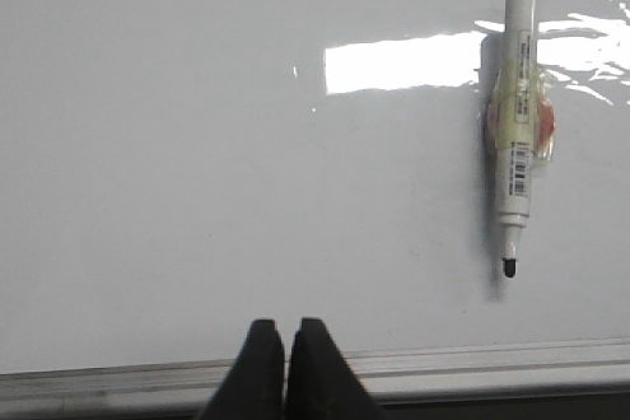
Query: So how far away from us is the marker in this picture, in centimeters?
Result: About 26.9 centimeters.
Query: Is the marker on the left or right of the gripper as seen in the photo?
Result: Right.
